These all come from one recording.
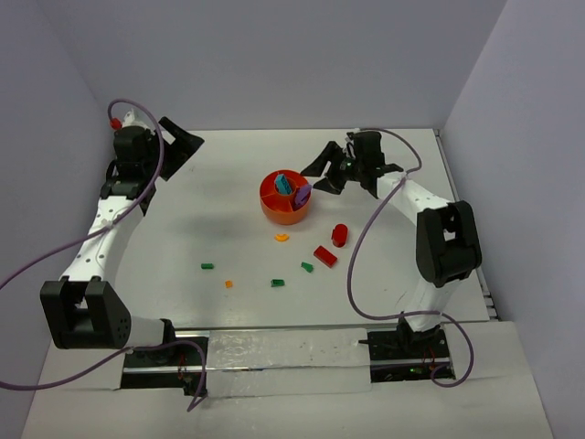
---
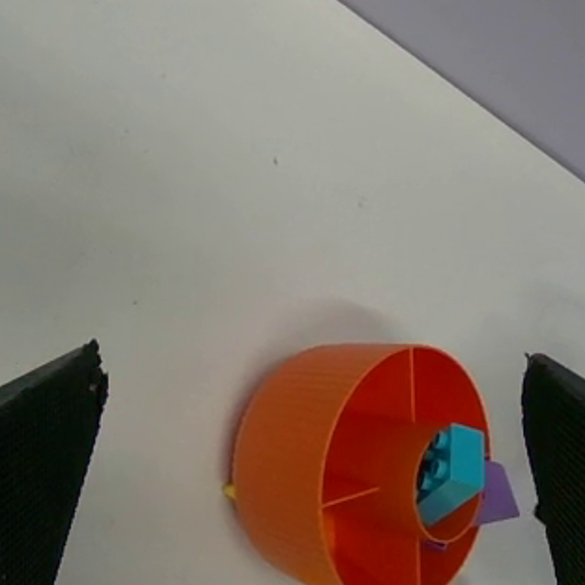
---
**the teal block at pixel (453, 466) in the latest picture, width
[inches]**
1.3 inches

